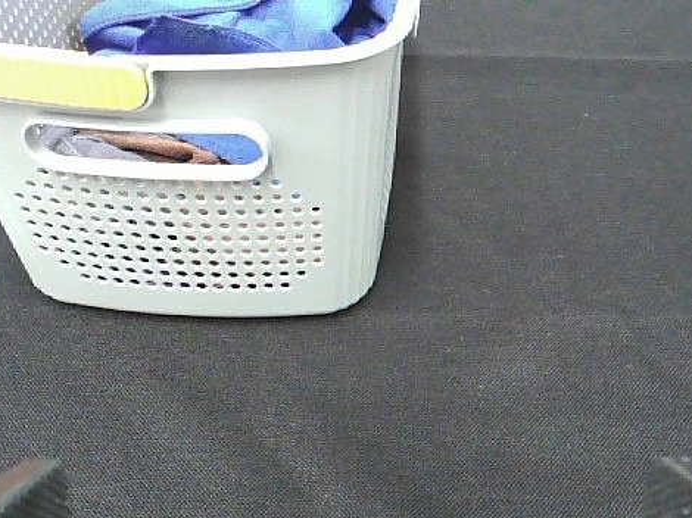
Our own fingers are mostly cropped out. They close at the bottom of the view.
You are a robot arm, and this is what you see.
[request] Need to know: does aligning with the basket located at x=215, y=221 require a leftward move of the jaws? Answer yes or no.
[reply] Yes.
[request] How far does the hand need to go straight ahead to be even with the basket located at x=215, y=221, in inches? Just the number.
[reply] 11.6
